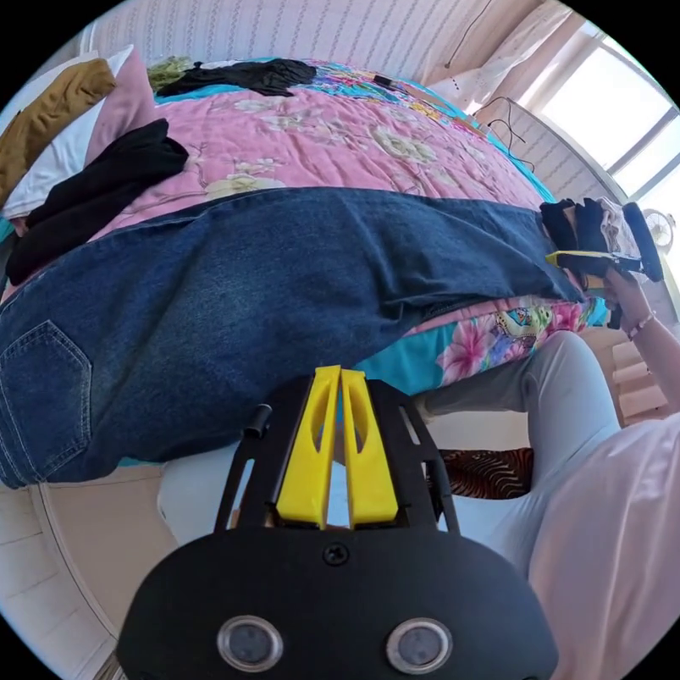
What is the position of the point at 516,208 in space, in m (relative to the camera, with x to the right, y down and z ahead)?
(0.399, -0.315, 0.417)

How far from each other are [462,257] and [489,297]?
63mm

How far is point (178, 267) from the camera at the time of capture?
0.554 ft

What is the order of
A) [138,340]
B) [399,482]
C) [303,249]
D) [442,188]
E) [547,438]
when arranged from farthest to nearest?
1. [442,188]
2. [547,438]
3. [303,249]
4. [138,340]
5. [399,482]

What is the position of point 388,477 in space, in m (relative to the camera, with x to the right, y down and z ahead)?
(0.015, 0.042, 0.065)

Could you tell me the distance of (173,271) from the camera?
16.6 centimetres

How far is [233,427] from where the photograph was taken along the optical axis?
0.167 metres

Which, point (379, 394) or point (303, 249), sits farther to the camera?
point (303, 249)

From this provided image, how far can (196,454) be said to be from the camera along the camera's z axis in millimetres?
164

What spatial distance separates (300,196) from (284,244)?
8.8cm

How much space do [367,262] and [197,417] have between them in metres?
0.203

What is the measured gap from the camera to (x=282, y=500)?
0.190 feet

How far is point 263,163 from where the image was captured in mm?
270

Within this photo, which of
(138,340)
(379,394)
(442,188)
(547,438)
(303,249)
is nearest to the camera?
(379,394)

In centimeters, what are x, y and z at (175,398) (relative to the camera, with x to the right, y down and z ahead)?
(-12.2, 4.0, 14.9)

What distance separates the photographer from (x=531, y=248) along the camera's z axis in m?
0.365

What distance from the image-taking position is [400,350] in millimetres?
251

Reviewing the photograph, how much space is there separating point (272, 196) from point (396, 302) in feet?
0.585

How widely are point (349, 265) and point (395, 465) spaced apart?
184 millimetres

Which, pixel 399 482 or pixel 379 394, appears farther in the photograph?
pixel 379 394

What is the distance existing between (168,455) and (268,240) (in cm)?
19.8

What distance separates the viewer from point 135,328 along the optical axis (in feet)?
0.469
